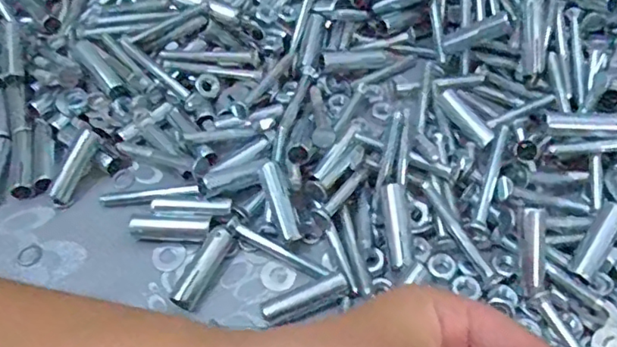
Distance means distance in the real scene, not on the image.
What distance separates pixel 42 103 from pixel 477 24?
0.824 ft

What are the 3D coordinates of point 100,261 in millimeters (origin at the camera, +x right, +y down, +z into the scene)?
(-100, 42, 281)

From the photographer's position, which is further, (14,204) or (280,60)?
(280,60)

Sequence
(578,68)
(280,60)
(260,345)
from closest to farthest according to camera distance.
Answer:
(260,345) < (578,68) < (280,60)

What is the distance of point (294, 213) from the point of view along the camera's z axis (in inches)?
11.09

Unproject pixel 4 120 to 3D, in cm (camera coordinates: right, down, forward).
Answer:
(-16.9, -2.9, 32.5)

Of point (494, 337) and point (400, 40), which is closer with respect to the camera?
point (494, 337)

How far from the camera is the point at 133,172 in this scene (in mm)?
311

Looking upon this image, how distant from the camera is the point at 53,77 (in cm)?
32.8

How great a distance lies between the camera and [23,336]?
0.20 metres

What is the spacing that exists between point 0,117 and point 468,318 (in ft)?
0.90

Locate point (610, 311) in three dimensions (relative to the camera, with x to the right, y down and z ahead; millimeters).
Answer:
(128, 59, 249)

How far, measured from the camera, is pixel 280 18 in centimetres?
35.9

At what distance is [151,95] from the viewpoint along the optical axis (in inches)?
12.76

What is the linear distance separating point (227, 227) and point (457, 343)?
12.6cm

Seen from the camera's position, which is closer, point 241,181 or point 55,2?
point 241,181

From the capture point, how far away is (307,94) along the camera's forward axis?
332 millimetres

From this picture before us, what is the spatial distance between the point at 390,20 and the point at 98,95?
17.3 centimetres

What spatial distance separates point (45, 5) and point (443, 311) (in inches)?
12.60

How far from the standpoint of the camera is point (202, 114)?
327mm

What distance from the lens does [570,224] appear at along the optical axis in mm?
270

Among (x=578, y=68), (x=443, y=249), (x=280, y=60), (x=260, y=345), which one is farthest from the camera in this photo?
(x=280, y=60)

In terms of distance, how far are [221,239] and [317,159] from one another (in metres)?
0.06
